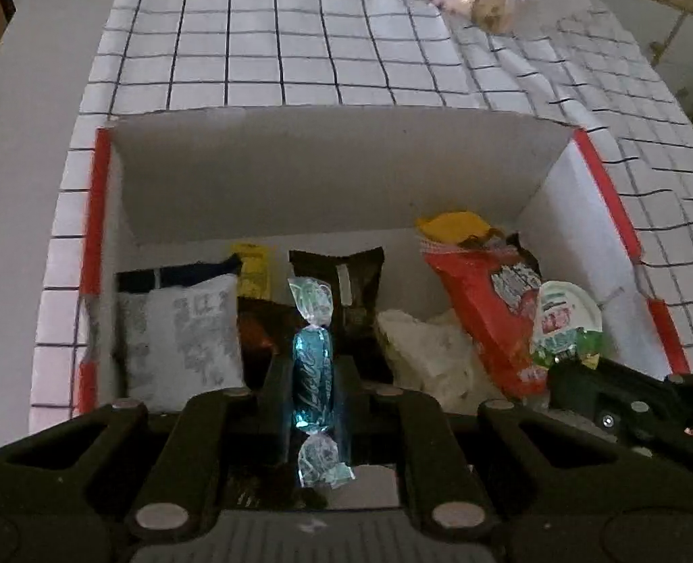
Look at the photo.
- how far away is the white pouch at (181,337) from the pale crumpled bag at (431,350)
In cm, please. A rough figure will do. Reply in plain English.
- Straight line: 13 centimeters.
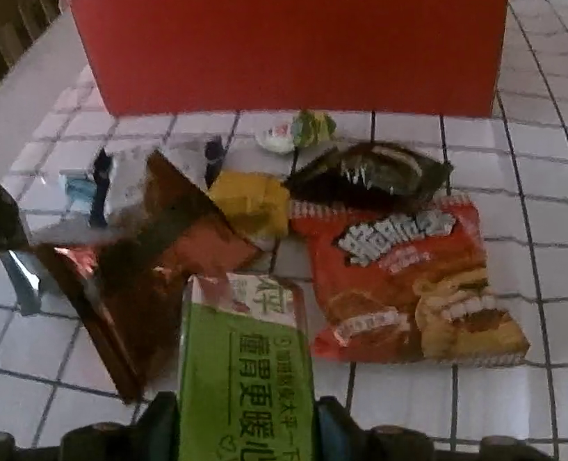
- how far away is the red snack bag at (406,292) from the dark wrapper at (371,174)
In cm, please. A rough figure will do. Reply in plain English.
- Straight line: 7 centimeters.
